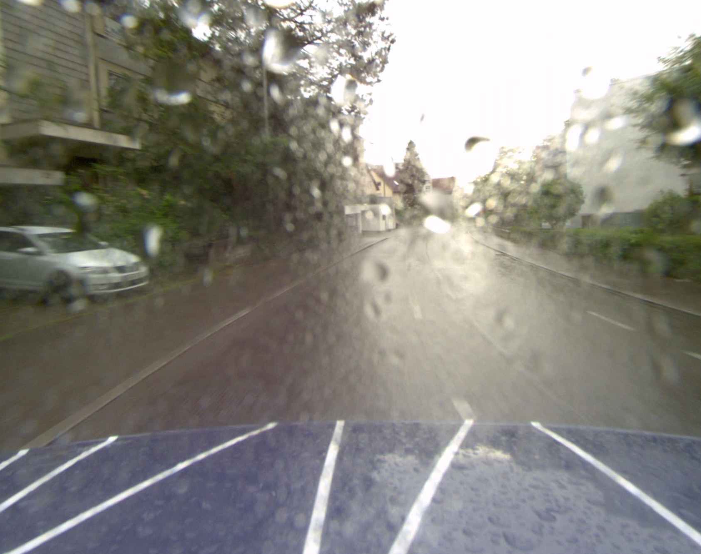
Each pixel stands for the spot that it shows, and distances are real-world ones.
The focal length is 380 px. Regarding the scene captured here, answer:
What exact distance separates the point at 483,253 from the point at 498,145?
61.0 metres

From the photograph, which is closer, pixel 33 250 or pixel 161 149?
pixel 33 250

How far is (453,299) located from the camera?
8508 mm

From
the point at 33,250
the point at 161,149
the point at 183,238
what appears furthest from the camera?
the point at 161,149

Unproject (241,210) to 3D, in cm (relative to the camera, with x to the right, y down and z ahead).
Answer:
(-431, -265, 1462)

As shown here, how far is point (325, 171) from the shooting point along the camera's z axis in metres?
14.5

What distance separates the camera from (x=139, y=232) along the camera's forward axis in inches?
409

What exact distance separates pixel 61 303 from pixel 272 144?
8667 millimetres

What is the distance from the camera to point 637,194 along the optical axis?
2398 cm

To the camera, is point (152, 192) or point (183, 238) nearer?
point (183, 238)

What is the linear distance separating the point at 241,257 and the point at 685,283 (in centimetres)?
1206

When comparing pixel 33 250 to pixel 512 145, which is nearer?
pixel 33 250

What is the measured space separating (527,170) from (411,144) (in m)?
21.5

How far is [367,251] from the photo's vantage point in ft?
70.6

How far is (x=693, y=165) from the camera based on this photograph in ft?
26.5

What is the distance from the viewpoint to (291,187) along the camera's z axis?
14.8 meters

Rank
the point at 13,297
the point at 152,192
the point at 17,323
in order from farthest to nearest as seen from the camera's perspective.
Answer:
1. the point at 152,192
2. the point at 13,297
3. the point at 17,323

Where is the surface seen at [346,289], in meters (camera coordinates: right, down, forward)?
(-0.13, 0.28, 9.92)

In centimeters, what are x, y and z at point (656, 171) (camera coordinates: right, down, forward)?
(1870, -653, 2307)

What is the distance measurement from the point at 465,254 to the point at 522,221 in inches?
1240

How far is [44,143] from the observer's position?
10.2 meters

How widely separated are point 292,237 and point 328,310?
10.5 metres

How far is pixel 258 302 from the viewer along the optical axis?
838cm
